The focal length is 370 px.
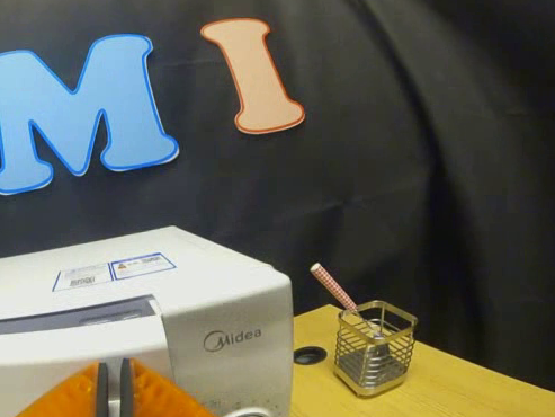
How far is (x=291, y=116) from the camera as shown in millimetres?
700

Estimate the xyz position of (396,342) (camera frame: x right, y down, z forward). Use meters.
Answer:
(0.150, 0.161, 0.382)

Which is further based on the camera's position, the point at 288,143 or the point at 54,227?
the point at 288,143

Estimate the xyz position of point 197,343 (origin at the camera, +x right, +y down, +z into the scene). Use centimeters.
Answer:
(-3.5, 7.6, 17.0)

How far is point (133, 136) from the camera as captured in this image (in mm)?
581

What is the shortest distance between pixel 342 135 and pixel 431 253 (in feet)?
1.052

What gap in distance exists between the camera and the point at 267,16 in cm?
70.2

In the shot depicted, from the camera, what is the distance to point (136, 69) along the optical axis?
0.585m

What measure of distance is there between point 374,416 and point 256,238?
414mm

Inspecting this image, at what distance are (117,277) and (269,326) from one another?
4.17 inches

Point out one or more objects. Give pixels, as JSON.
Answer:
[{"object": "white microwave", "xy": [16, 305]}, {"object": "wire holder", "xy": [375, 348]}]

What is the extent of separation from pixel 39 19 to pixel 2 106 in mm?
219

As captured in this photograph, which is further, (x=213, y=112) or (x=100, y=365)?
(x=213, y=112)

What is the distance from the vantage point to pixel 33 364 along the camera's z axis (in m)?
0.114

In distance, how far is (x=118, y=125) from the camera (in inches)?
22.43

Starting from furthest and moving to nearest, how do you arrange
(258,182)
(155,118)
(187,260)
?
(258,182)
(155,118)
(187,260)

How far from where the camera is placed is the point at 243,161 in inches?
26.08

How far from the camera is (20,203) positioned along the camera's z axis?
494 mm
